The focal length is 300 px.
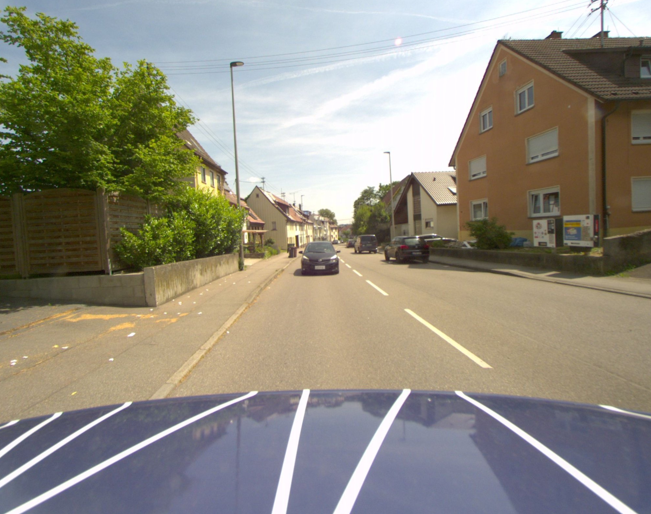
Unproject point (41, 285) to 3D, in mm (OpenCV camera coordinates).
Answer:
(-6534, 651, 6464)

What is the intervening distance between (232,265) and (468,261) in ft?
40.3

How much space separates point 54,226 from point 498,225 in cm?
2084

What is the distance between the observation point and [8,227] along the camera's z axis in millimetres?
6289

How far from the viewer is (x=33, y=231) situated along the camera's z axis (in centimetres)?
633

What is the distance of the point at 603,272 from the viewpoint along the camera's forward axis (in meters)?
9.53

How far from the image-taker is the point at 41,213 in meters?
6.26

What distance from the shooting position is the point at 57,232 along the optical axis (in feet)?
20.7

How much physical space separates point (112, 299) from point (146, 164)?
10.5 ft

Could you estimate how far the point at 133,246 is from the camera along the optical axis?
7.29 meters

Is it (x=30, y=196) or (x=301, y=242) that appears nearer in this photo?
(x=30, y=196)

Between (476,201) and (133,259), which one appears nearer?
(133,259)

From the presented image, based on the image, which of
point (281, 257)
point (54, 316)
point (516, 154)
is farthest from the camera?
point (281, 257)

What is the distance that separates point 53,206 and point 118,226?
4.29 ft

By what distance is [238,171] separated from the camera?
14.0 meters

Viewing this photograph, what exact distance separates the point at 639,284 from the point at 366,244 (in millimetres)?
22340

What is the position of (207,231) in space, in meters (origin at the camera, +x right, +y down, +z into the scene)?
(-3.99, -0.85, 9.74)

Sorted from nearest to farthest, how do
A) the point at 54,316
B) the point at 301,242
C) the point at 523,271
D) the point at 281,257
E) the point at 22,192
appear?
the point at 54,316 → the point at 22,192 → the point at 523,271 → the point at 281,257 → the point at 301,242

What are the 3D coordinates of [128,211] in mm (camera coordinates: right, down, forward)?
(-5140, -1206, 7388)

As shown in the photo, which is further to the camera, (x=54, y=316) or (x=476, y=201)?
(x=476, y=201)

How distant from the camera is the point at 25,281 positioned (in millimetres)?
6438

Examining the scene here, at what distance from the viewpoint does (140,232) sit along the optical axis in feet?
25.8

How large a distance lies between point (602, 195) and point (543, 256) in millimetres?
4196
